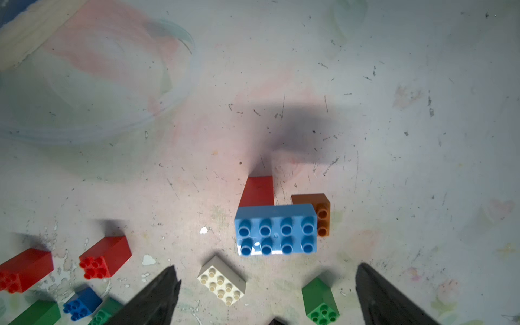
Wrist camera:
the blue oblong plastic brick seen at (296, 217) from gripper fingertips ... 2 inches
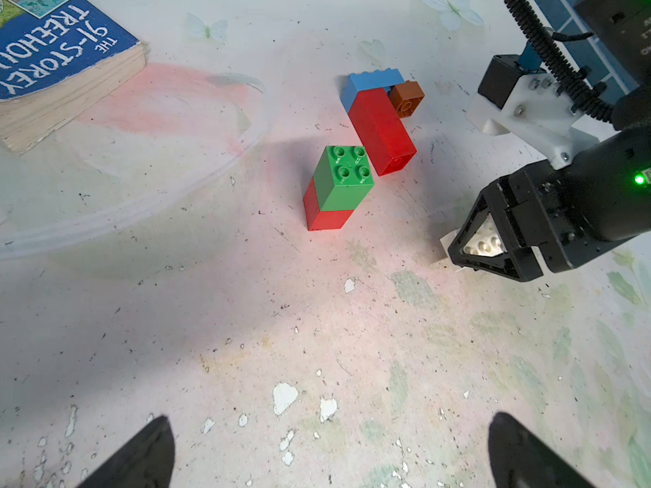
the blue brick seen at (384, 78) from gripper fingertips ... 13 inches
